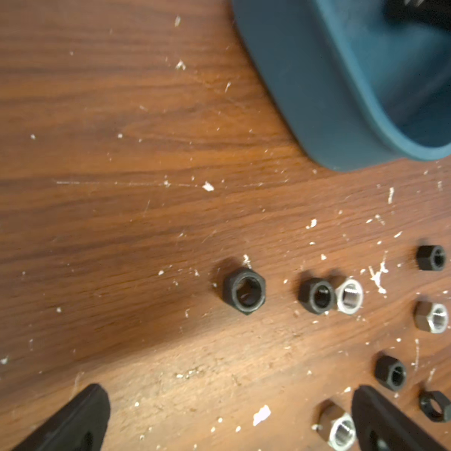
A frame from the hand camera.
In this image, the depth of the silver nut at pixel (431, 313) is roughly 21.0 centimeters.
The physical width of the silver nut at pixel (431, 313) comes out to 2.9 centimeters.
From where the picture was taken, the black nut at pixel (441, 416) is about 20.6 centimeters away.
